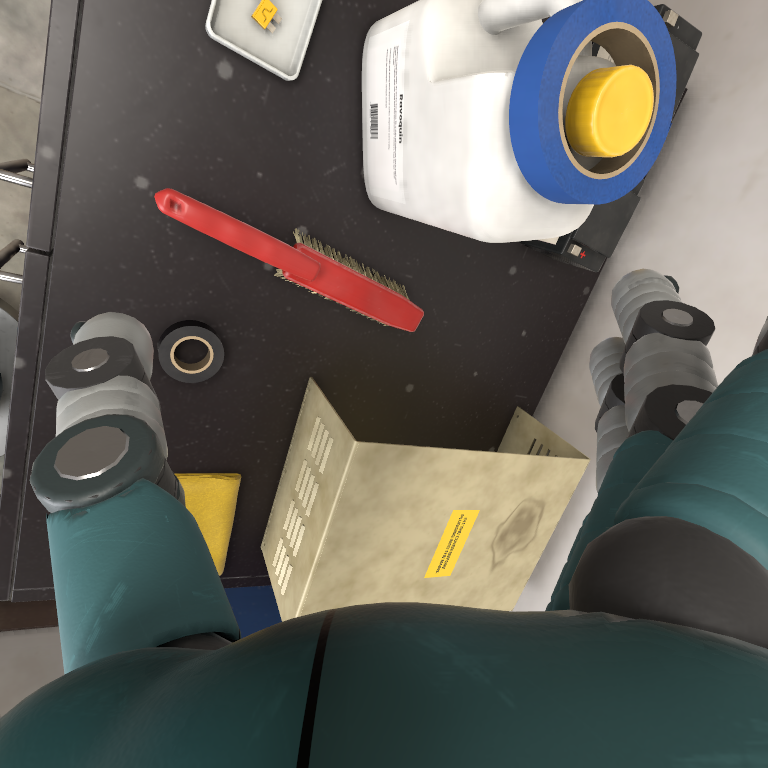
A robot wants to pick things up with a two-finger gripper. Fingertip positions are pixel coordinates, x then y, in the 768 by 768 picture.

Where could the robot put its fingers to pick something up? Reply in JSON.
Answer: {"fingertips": [[291, 290], [316, 237]]}

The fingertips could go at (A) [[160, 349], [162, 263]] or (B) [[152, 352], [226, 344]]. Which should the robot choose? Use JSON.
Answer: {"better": "B", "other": "finger_hits_object"}

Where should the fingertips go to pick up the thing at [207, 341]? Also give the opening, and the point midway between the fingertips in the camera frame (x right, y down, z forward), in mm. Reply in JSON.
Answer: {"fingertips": [[148, 356], [231, 343]], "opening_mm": 81, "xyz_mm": [-200, -36, 503]}

